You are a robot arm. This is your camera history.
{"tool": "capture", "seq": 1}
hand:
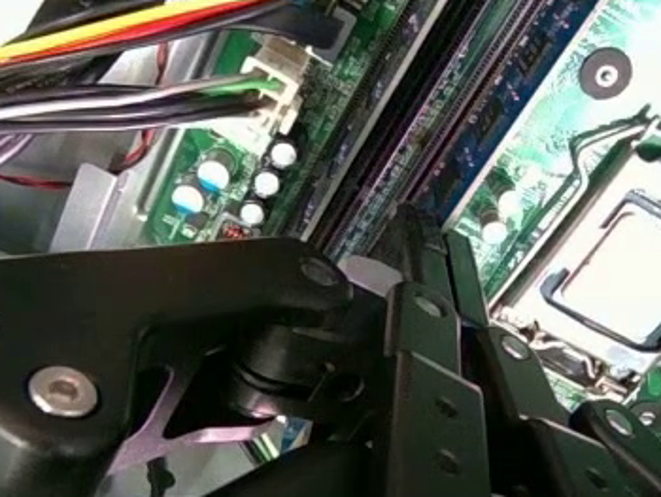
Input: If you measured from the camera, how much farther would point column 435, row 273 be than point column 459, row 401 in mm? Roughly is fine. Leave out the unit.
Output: 53
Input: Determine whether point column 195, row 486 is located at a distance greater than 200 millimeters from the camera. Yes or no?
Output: yes
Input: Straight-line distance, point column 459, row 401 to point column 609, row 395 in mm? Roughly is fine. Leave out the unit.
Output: 134
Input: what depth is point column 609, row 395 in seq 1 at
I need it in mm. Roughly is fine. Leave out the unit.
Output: 212
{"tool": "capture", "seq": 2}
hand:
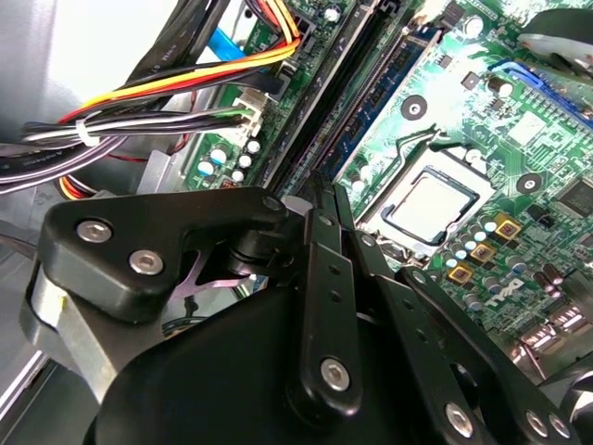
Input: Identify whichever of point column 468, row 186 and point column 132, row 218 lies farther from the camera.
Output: point column 468, row 186
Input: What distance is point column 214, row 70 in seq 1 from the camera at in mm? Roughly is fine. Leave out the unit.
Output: 181
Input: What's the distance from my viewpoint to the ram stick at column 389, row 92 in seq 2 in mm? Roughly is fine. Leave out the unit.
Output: 167
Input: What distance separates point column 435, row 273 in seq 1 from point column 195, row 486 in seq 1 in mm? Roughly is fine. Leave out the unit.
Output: 157
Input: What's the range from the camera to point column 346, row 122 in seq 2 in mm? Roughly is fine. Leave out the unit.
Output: 176
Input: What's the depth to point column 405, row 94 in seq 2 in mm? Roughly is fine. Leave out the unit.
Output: 168
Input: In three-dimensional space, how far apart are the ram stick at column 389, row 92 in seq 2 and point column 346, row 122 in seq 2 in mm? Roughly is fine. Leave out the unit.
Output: 24
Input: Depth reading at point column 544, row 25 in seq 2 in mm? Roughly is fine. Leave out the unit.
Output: 120
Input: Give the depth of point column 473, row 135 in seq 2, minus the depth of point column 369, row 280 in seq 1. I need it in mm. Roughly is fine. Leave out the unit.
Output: 32
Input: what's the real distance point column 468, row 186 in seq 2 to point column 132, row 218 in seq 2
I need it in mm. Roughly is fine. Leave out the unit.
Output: 163
